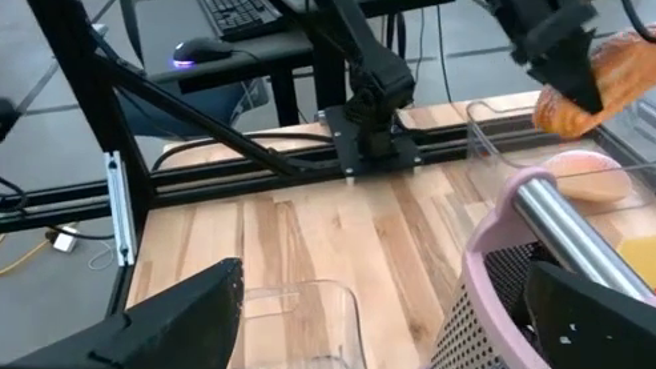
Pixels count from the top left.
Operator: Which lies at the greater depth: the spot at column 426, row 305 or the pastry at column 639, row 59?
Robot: The spot at column 426, row 305
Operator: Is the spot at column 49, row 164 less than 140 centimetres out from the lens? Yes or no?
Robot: No
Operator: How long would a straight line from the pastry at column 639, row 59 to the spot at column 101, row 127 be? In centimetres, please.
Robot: About 60.9 centimetres
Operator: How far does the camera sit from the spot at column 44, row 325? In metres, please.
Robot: About 1.590 metres
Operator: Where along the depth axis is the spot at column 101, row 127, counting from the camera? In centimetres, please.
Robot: About 57.4 centimetres
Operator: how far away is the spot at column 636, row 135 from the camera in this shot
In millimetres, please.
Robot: About 636 millimetres
